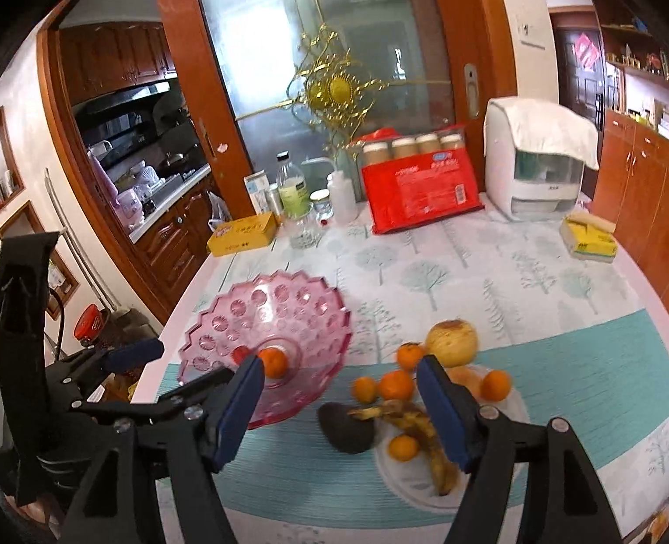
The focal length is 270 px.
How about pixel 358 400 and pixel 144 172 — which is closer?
pixel 358 400

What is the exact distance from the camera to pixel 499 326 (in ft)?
1.17

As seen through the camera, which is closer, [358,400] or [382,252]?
[358,400]

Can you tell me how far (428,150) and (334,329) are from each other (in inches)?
17.76

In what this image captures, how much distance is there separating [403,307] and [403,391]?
6.62 inches

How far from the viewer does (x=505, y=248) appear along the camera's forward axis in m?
0.48

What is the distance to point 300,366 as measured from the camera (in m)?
0.39

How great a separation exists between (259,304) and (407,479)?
364 mm

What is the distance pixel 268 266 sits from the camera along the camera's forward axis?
23.96 inches

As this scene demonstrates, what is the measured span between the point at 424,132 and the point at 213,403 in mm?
781

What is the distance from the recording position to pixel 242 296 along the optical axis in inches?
18.21

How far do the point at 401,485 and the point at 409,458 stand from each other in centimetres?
3.8

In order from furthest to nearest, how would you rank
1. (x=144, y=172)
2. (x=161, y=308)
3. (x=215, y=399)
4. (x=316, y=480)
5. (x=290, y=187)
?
(x=144, y=172) → (x=161, y=308) → (x=290, y=187) → (x=316, y=480) → (x=215, y=399)

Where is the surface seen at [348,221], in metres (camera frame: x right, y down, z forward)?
(0.036, -0.131, 0.683)

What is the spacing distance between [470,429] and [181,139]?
7.940 ft

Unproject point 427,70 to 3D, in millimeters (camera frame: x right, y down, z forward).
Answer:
(239, -539, 529)

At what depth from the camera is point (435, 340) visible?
31.6cm

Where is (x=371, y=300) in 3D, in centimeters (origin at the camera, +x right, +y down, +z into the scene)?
(6.3, 5.0, 46.0)

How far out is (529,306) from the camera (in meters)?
0.36

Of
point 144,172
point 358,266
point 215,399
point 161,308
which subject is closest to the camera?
point 215,399

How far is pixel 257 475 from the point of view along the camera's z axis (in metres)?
0.26

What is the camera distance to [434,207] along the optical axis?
56.7cm

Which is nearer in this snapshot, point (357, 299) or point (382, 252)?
point (357, 299)
